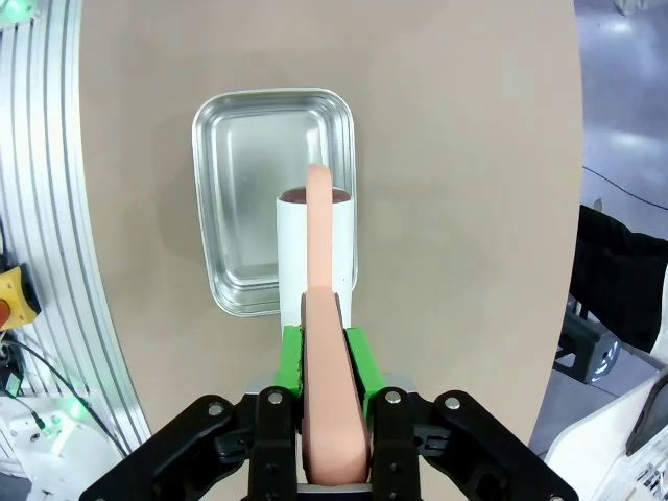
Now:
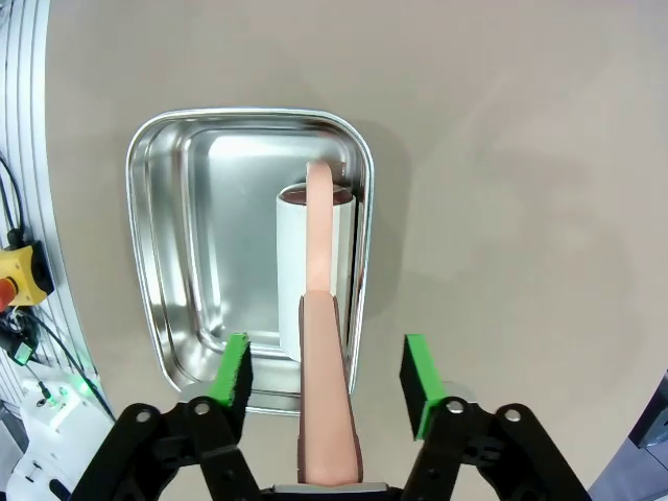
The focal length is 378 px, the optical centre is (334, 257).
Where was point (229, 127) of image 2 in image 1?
[238, 110]
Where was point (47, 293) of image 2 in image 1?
[36, 314]
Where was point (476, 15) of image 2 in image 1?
[387, 30]
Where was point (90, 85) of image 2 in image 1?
[122, 89]
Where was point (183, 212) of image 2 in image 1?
[209, 175]
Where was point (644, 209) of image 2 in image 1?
[516, 136]
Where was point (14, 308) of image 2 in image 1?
[1, 336]
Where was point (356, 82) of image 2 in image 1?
[320, 78]
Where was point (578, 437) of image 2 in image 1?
[522, 324]
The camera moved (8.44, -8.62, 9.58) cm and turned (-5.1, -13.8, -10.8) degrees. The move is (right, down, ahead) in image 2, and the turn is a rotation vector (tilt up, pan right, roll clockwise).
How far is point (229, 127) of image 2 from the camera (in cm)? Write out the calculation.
Match in image 1: (238, 110)
Lens distortion: too large to triangulate
Depth by eye: about 21.6 cm
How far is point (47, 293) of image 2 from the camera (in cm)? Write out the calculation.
Match in image 1: (36, 314)
Lens distortion: too large to triangulate
Depth by eye: about 43.2 cm
